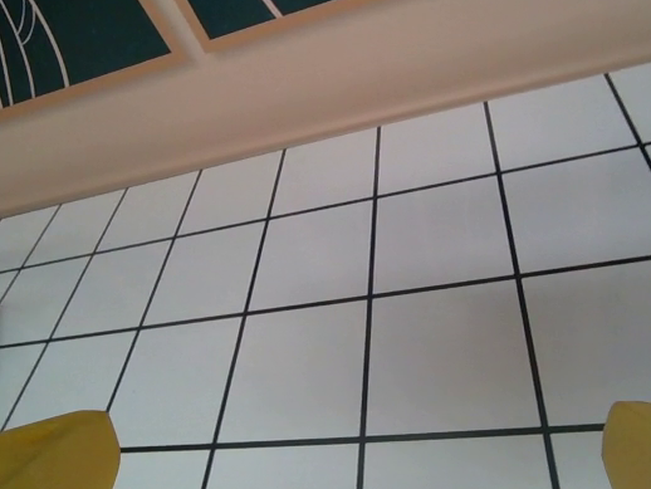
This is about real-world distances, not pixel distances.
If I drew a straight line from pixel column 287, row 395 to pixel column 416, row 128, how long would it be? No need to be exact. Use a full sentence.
Measured point to point, pixel column 287, row 395 and pixel column 416, row 128 are 265mm apart.
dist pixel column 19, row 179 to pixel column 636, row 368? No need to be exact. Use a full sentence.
As the crow flies, pixel column 19, row 179 to pixel column 636, row 368 is 689mm.
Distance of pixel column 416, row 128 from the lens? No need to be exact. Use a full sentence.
The estimated depth of pixel column 416, row 128 from the camera is 452mm.
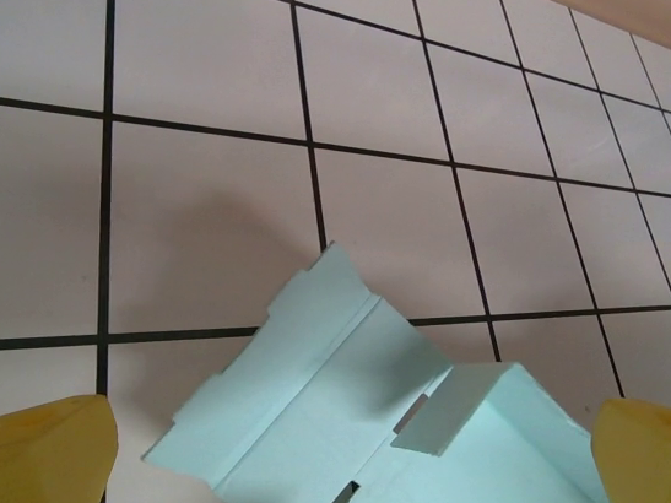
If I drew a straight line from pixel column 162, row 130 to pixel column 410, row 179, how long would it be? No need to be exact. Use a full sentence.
Measured point to point, pixel column 162, row 130 and pixel column 410, row 179 are 140mm apart.
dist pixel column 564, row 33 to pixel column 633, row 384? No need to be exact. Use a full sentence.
As the crow flies, pixel column 564, row 33 to pixel column 633, row 384 is 315mm.
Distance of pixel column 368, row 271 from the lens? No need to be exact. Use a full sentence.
The estimated depth of pixel column 368, row 271 from the camera is 252mm.
